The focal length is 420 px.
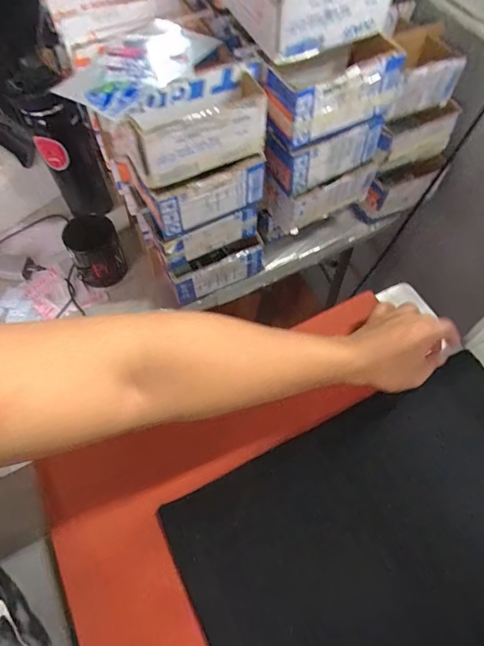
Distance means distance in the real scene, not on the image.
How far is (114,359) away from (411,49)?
72.0cm

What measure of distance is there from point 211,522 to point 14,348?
29.8 centimetres

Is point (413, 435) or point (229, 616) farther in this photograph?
point (413, 435)

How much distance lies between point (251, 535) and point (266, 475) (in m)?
0.061

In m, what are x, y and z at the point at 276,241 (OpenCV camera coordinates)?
(0.061, -0.146, 0.747)

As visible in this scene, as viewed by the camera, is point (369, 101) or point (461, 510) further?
point (369, 101)

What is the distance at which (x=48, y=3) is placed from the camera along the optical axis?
58.4cm

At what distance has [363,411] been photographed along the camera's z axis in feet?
1.534

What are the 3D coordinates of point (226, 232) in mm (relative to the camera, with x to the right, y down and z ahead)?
(-24, -134, 620)

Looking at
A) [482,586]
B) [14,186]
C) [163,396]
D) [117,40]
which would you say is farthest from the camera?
[14,186]

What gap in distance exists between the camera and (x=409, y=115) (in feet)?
2.161

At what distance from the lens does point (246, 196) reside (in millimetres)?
564

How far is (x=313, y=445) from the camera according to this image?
1.521ft

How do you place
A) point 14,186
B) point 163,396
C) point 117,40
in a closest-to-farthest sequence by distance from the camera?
point 163,396 < point 117,40 < point 14,186

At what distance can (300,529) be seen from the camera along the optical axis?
0.446 m

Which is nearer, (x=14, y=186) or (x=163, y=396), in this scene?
(x=163, y=396)

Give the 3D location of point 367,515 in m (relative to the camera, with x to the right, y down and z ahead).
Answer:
(0.134, 0.206, 0.447)

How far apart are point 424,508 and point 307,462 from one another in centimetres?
12.9

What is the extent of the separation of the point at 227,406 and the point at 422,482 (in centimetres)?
25.5

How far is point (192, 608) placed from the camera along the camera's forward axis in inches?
16.36

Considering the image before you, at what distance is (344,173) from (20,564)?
2.068 ft

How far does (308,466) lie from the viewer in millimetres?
460

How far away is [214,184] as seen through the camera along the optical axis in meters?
0.510
